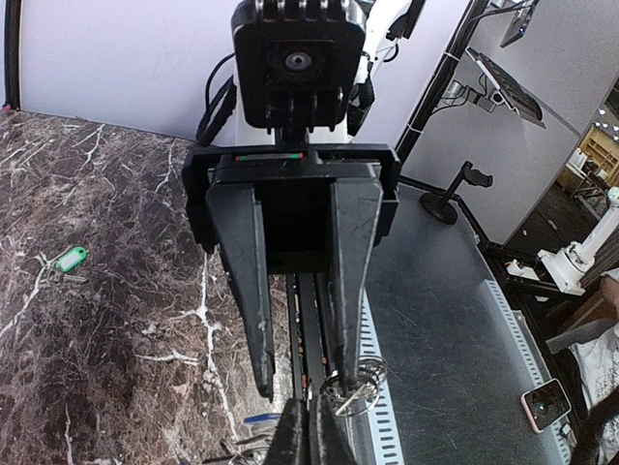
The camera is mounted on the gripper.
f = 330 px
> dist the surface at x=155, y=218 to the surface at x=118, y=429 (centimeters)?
31.0 cm.
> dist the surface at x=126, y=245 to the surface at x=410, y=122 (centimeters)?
66.8 cm.
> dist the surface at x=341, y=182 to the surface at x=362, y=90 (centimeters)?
15.5 cm.
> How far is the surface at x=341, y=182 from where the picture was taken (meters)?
0.135 m.
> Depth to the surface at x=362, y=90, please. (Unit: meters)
0.252 m.
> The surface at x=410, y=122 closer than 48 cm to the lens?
No.
